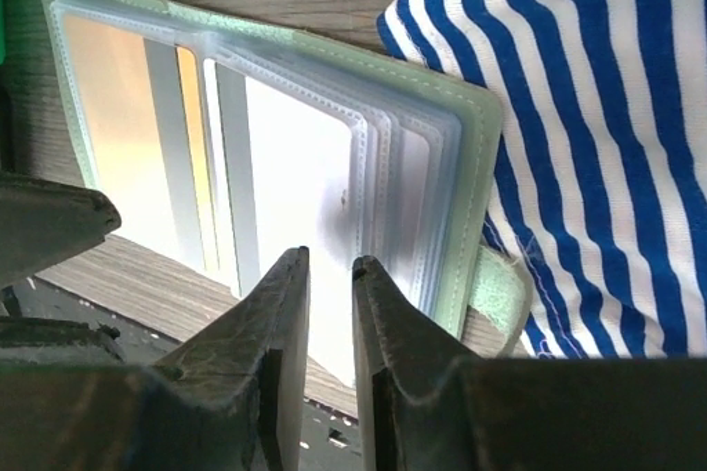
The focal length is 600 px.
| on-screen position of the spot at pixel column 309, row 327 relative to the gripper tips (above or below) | below |
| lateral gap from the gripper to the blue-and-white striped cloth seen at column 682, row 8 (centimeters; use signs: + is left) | -5.6 |
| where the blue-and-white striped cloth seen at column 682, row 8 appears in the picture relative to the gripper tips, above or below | above |
